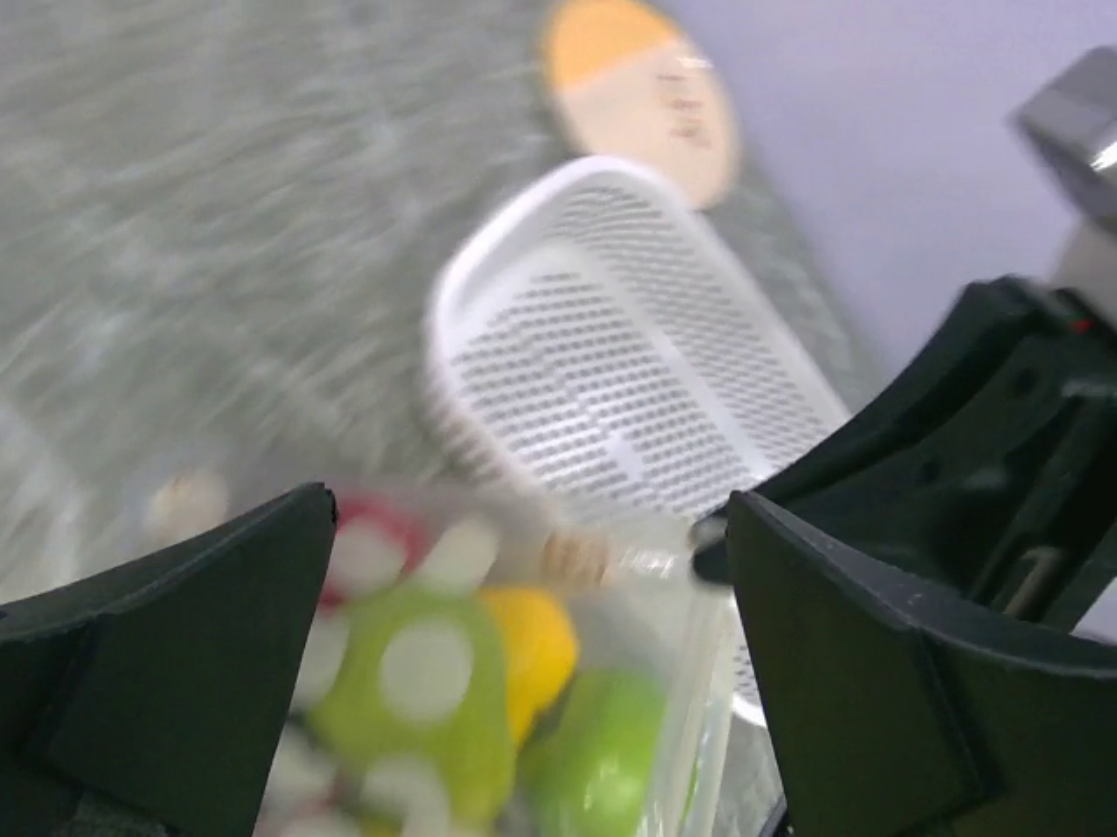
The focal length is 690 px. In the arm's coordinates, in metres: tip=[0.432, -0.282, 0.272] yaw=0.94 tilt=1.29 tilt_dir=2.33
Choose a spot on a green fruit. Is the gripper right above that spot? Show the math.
Green fruit: pixel (416, 693)
Going straight down, the gripper lands at: (363, 567)
Gap right in the picture ≈ 0.016 m
Gap up in the picture ≈ -0.041 m
Picture right, in the arm's axes = (cos(yaw), sin(yaw)) = (cos(0.94), sin(0.94)) = (0.590, 0.808)
Picture up, in the arm's axes = (-sin(yaw), cos(yaw)) = (-0.808, 0.590)
Move = gap right * picture right + gap up * picture up = 0.016 * (0.590, 0.808) + (-0.041) * (-0.808, 0.590) = (0.043, -0.011) m
Goal = tip + move = (0.432, -0.282) + (0.043, -0.011) = (0.475, -0.293) m
Length of the move = sqrt(0.043^2 + (-0.011)^2) = 0.044 m
Lined up (within 0.02 m)? 0.044 >= 0.02, so no
